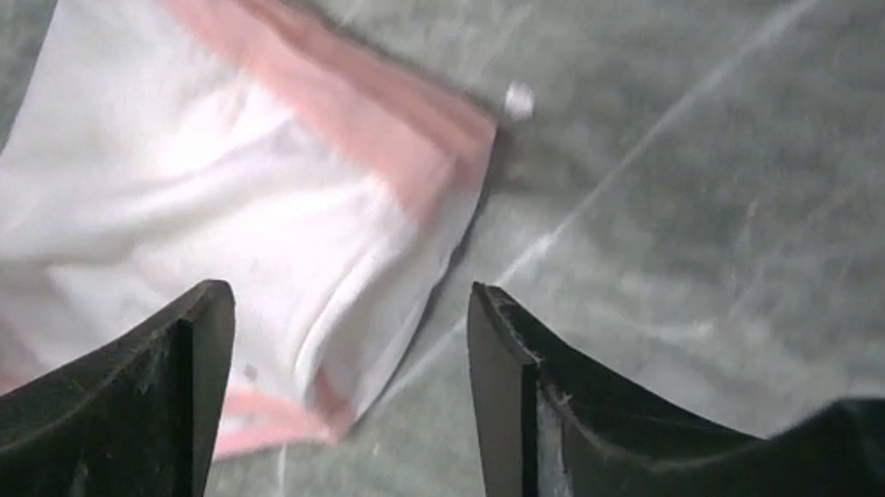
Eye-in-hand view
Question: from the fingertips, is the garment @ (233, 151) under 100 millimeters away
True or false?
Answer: true

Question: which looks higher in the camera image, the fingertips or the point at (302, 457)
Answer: the fingertips

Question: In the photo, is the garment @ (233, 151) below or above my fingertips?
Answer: above

